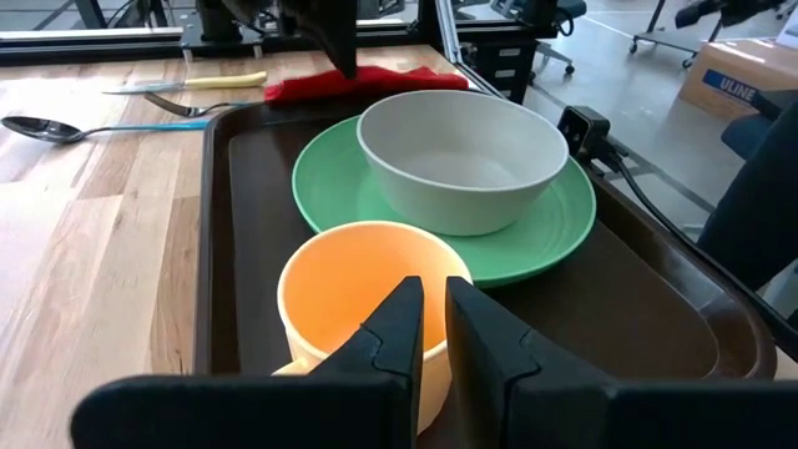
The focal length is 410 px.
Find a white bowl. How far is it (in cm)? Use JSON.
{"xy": [466, 155], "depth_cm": 41.5}
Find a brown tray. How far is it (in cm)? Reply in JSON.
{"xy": [632, 304], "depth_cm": 29.7}
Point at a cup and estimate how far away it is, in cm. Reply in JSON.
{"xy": [353, 262], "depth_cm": 21.6}
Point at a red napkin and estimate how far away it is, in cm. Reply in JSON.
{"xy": [378, 80], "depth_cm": 51.7}
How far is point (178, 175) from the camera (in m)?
0.41
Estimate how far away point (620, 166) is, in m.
0.41
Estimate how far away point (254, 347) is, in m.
0.26
